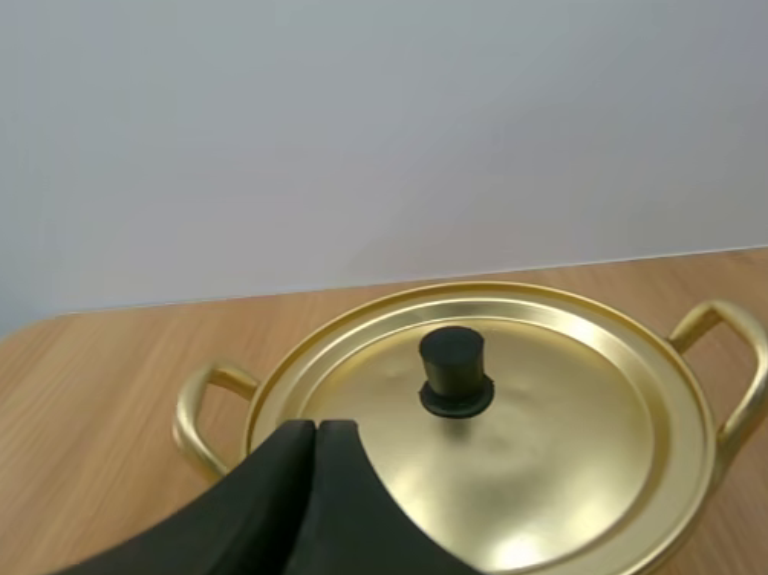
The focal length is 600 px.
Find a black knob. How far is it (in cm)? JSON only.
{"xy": [458, 369], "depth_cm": 20.7}
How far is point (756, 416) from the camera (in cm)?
19.5
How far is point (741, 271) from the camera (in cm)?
39.0
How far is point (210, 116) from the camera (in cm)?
38.4
